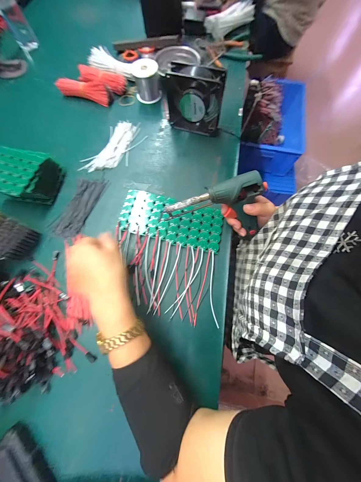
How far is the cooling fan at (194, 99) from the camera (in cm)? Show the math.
Endpoints: (194, 65), (195, 133)
Physical span ~ 15.5 cm
Span in pixels = sqrt((195 - 194)**2 + (133 - 65)**2) = 68 px
Focal length ~ 180 px
Distance = focal length * physical span / span in pixels = 180 * 15.5 / 68 = 41.0 cm
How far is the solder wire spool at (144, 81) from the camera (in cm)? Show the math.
Endpoints: (143, 58), (149, 104)
Physical span ~ 12.3 cm
Span in pixels = sqrt((149 - 143)**2 + (104 - 58)**2) = 46 px
Distance = focal length * physical span / span in pixels = 180 * 12.3 / 46 = 48.1 cm
